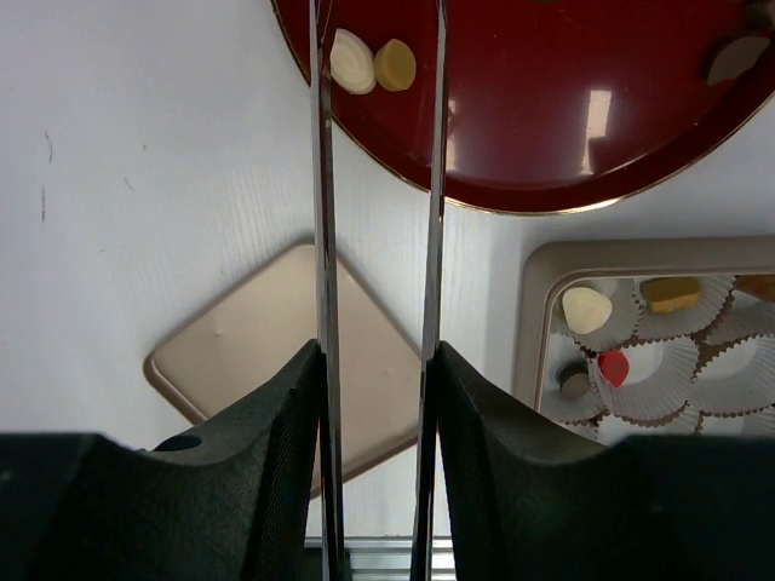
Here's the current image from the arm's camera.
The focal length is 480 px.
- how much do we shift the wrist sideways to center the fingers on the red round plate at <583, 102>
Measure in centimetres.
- Right 12.0 centimetres
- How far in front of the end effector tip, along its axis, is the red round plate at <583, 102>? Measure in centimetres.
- 18.3 centimetres
